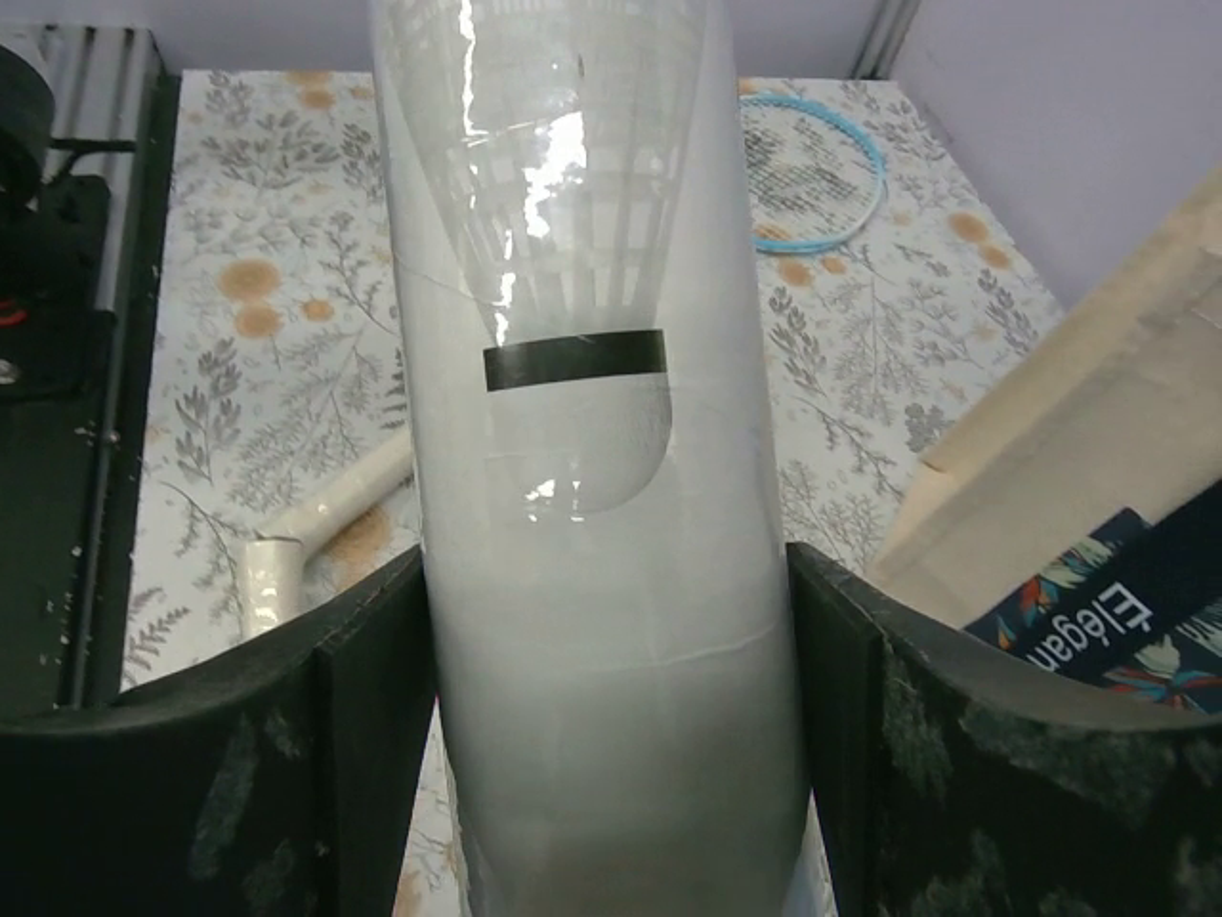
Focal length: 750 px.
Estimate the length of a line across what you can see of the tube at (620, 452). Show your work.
Physical size: about 5.5 cm
Endpoints: (419, 473), (772, 437)
Size in the image = sqrt((772 - 419)^2 + (473 - 437)^2) = 355 px
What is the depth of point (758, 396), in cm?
11.7
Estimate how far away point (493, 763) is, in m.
0.108
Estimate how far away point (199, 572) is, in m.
0.398
